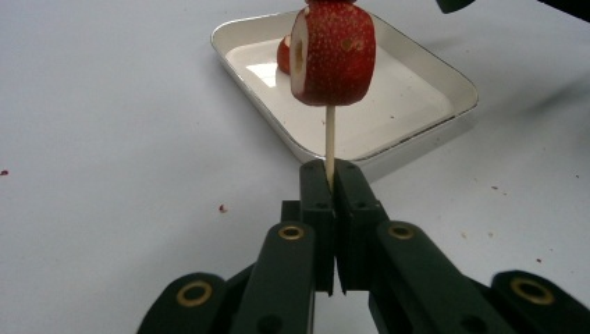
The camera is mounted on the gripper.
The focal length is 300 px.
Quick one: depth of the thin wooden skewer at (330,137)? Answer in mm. 92 mm
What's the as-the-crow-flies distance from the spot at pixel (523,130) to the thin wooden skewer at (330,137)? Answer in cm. 20.1 cm
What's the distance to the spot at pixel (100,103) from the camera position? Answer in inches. 7.0 in
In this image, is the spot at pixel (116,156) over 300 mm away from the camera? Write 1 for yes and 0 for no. 0
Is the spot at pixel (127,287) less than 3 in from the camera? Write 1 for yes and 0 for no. 0
